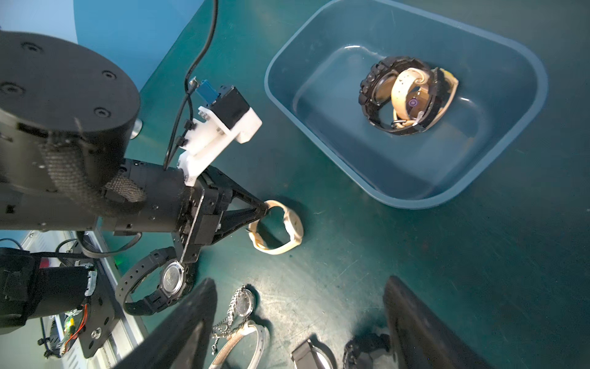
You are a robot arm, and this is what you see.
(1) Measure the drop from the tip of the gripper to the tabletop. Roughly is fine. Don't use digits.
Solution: six inches
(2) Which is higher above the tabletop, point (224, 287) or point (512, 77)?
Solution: point (512, 77)
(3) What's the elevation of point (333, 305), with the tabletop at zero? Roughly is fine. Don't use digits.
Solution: zero inches
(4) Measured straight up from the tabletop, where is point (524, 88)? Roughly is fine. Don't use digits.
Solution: two inches
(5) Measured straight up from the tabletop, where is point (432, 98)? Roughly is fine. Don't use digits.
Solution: two inches
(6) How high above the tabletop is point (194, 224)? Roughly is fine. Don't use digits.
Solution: four inches
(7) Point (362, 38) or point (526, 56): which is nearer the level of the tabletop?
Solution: point (362, 38)
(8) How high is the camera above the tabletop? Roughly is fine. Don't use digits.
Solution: ten inches
